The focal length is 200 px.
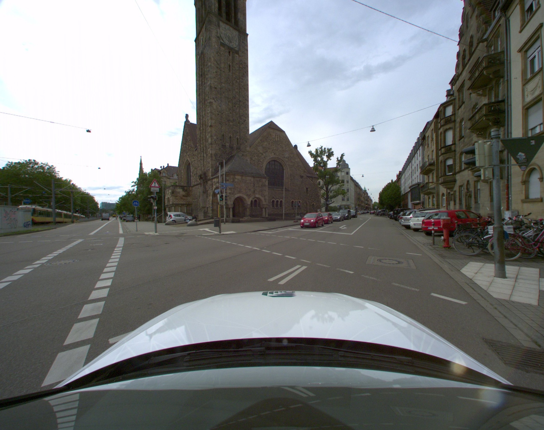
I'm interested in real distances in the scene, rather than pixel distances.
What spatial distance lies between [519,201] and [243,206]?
3073 centimetres

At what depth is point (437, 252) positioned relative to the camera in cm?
714

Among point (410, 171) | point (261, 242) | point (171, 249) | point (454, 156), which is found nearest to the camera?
point (171, 249)

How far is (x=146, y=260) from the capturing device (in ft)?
21.3

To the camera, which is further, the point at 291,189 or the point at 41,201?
the point at 41,201

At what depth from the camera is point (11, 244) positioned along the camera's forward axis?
1089 centimetres

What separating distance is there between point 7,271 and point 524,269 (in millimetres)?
13243

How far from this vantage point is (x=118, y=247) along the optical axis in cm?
957

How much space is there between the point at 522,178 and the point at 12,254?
1063 inches

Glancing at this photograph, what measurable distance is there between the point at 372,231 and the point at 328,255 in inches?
398

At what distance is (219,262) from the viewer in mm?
6191

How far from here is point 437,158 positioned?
31.2m

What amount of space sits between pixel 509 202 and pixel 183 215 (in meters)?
35.3

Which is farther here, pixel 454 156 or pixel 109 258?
pixel 454 156

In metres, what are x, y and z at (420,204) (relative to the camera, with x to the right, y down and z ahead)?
(33.81, -2.08, 47.70)

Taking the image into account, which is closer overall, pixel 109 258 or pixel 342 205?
pixel 109 258

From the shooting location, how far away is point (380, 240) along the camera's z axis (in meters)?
10.6

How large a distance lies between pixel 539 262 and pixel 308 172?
5123 cm

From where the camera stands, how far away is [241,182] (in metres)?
28.9

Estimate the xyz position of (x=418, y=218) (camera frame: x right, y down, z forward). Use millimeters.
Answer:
(9898, 341, 14088)

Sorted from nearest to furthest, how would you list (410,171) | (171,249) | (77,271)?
(77,271) < (171,249) < (410,171)

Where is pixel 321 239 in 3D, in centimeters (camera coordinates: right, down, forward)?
(254, 142, 1124)

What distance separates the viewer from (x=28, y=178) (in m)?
64.4
